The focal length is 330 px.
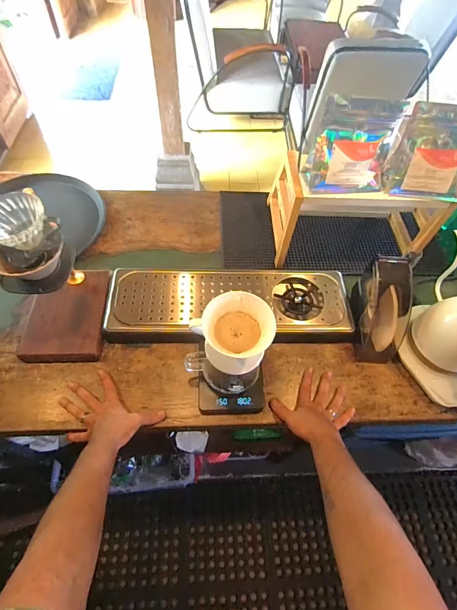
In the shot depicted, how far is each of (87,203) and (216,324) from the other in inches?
23.08

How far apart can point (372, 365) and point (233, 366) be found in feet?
1.105

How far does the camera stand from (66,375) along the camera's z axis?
683 mm

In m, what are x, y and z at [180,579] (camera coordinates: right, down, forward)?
(-0.112, 0.641, 0.778)

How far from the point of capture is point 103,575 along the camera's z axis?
76.0 centimetres

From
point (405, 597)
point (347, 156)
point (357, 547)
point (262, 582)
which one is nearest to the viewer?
point (405, 597)

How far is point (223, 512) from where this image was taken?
4.525 feet

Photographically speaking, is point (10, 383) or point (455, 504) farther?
point (455, 504)

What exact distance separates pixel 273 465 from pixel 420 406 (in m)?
0.859

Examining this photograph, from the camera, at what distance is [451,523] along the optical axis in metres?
1.464

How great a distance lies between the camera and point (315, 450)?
1.792 ft

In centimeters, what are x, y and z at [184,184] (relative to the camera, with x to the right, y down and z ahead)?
(-26.2, -71.7, 198.8)

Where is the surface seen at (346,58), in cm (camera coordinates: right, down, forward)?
(59.8, -125.3, 169.5)

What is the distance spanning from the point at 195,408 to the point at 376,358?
422 millimetres

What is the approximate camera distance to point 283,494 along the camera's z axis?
1371mm

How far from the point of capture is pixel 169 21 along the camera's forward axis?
139.7cm

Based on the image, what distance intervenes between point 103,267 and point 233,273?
32.3cm

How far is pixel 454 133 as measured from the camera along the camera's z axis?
23.14 inches

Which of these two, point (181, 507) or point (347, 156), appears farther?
point (181, 507)

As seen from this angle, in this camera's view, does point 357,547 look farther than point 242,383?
No

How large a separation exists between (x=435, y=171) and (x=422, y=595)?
654 millimetres

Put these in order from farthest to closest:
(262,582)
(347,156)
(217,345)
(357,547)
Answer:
1. (262,582)
2. (347,156)
3. (217,345)
4. (357,547)

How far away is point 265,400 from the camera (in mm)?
682
